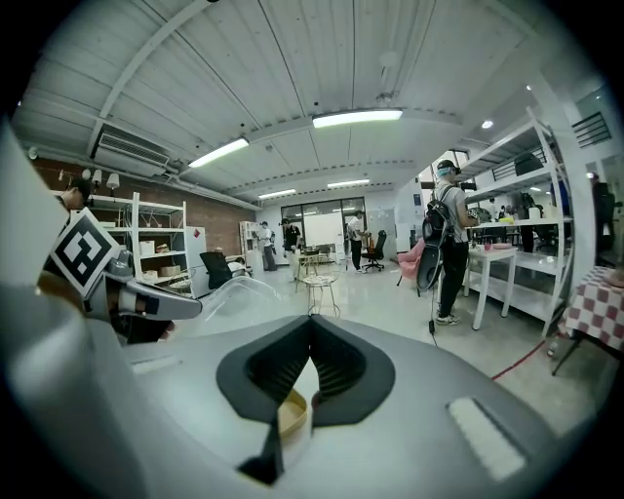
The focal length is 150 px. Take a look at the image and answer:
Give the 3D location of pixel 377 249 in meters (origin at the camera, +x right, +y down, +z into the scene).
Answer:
(1.705, 0.244, 3.669)

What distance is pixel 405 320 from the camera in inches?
56.61

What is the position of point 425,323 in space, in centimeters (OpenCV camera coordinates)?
(125.3, 91.6, 127.7)

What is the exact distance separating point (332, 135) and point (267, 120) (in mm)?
1208

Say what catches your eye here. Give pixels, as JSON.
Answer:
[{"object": "container", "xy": [219, 293]}]

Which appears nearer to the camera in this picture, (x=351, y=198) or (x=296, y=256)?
(x=296, y=256)

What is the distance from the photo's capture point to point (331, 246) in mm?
4913

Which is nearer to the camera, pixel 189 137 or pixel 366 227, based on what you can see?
pixel 189 137

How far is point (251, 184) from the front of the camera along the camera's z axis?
4.07 metres

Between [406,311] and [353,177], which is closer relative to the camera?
[406,311]

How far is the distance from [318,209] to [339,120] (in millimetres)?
3421

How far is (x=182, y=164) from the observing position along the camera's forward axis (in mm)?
2351

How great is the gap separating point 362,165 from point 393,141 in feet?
3.62

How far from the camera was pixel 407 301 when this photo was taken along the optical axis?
1830 mm

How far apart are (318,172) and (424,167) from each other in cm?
287.6

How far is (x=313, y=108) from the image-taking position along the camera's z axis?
68.30 inches

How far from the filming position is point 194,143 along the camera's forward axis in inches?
75.58

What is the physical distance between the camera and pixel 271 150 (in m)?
2.68
